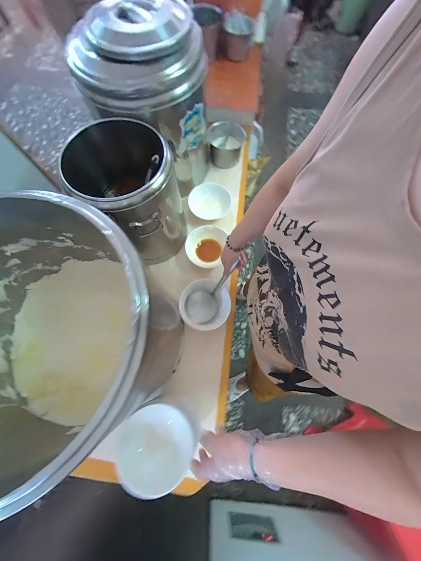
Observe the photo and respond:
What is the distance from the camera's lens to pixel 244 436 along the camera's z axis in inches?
14.03

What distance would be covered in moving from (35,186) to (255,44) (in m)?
1.42

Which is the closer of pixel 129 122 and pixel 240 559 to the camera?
pixel 129 122

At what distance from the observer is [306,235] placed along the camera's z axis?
22.8 centimetres

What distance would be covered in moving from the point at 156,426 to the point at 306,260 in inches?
20.91

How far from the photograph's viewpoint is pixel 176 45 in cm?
49.7

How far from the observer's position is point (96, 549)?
683 millimetres

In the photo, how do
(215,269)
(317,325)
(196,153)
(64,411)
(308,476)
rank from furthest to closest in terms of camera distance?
(196,153) → (215,269) → (64,411) → (308,476) → (317,325)

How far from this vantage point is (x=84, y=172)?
592 millimetres

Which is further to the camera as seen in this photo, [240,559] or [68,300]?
[240,559]

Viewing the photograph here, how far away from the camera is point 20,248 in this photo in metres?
0.44

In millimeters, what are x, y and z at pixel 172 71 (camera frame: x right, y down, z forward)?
(-93, -514, 507)

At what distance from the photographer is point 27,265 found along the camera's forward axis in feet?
1.59

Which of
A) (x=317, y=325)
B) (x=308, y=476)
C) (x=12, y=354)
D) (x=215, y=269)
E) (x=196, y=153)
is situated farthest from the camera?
(x=196, y=153)

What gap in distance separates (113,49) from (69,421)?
0.86 meters

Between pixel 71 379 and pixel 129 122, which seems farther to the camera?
pixel 129 122

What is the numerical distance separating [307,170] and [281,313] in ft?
0.57

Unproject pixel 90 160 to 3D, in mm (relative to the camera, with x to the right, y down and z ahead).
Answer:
(-332, -332, 571)

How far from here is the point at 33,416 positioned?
457 mm

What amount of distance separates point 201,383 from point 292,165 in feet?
2.08

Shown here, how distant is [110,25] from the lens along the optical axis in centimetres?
49.8

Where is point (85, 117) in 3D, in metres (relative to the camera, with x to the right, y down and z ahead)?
(-1.156, -1.503, 1.912)

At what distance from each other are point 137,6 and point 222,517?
5.633 feet
